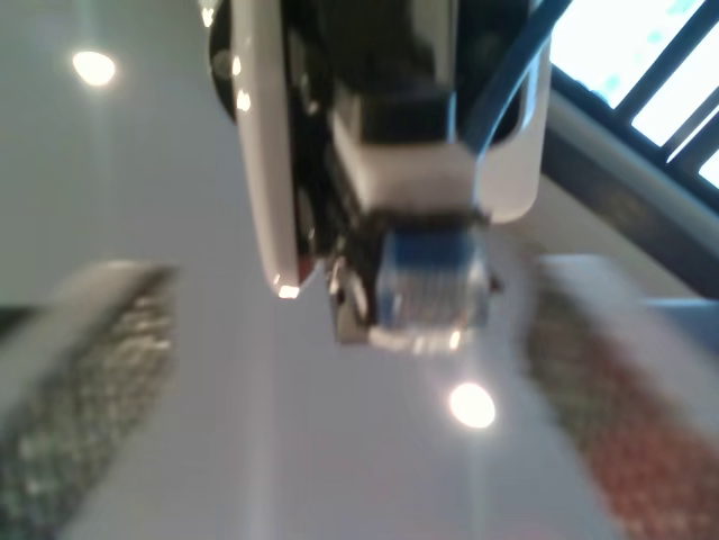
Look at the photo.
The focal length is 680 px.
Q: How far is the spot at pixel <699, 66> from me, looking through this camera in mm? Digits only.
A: 2976
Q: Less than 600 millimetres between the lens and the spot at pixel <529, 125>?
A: Yes
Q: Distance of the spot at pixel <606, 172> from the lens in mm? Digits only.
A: 3372
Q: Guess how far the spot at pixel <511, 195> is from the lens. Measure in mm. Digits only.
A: 251
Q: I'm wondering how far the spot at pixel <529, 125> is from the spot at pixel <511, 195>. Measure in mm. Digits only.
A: 25
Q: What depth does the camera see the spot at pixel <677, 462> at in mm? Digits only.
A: 73
